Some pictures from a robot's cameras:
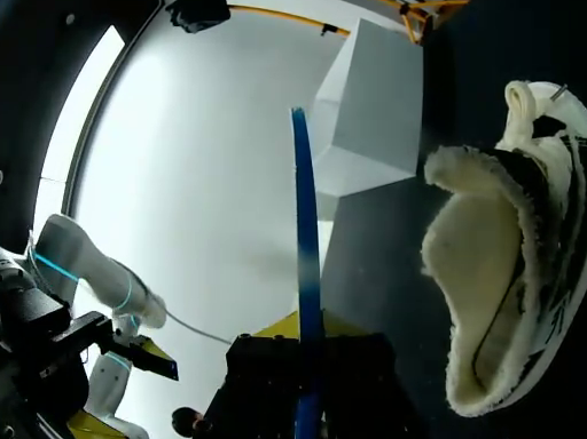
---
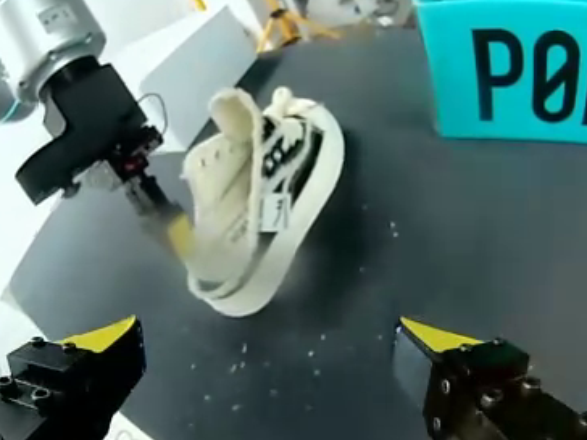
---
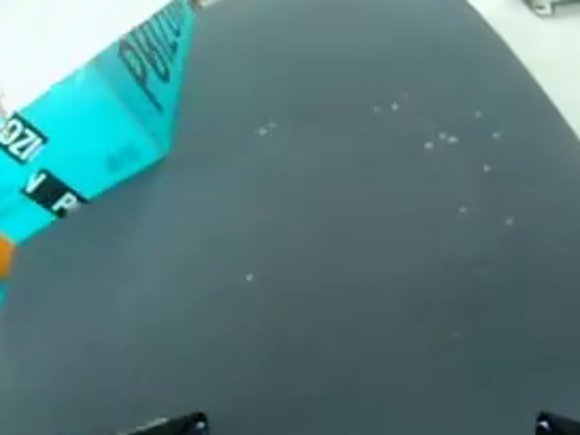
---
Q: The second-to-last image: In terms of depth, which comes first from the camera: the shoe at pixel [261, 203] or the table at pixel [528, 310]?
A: the table
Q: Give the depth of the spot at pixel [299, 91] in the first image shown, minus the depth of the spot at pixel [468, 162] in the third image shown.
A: 116cm
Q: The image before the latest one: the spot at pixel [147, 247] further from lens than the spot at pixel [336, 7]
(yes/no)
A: no
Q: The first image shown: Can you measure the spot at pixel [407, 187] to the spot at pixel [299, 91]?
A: ~142cm
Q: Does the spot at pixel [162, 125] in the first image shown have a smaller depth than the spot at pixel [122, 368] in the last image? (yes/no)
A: no
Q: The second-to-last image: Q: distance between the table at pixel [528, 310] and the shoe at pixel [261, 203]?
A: ~24cm
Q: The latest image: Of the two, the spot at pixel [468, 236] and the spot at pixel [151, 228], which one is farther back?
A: the spot at pixel [151, 228]
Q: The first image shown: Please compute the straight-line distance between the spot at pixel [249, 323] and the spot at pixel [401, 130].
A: ~146cm
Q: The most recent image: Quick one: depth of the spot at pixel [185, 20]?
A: ~70cm
